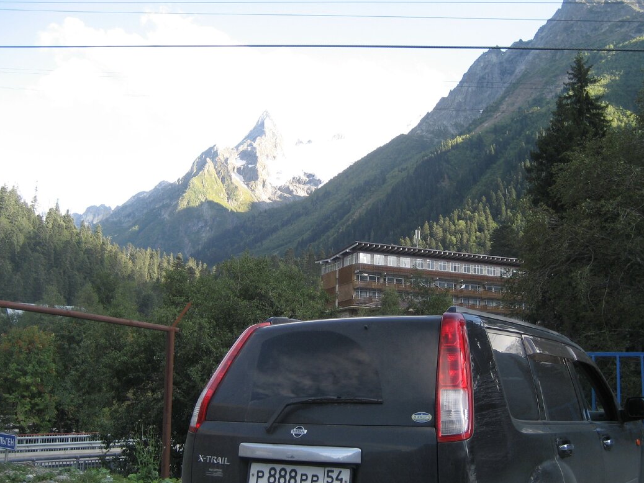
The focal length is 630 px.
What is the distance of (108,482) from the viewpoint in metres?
7.79

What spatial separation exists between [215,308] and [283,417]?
28.5 metres

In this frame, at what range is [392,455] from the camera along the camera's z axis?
2778 mm

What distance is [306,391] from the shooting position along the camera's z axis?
123 inches

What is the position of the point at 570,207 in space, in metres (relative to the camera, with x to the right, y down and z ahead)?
(10.08, -1.40, 25.28)

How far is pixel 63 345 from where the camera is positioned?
61240mm

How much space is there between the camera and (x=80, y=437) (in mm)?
54925

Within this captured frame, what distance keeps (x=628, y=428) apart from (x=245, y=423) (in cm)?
310

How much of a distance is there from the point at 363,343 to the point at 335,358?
0.16 metres

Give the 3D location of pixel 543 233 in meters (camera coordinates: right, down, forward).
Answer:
(8.28, -0.31, 23.25)

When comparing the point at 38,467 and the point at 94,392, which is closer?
the point at 38,467

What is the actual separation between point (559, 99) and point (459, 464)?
39649mm

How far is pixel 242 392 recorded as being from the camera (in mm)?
3369

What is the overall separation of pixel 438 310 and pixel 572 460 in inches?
2611

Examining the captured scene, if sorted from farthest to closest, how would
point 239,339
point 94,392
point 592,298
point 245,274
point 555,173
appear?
point 94,392 > point 245,274 > point 555,173 > point 592,298 > point 239,339

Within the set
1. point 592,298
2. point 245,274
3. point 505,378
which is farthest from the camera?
point 245,274

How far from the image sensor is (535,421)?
321 cm

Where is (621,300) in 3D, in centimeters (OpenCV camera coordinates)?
(1065, 209, 2204)

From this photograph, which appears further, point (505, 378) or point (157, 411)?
point (157, 411)

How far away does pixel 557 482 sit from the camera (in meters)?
3.13

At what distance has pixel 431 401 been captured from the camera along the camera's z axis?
2.81 meters

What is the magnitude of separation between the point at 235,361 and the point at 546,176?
35012 mm

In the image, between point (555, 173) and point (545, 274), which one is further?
point (555, 173)
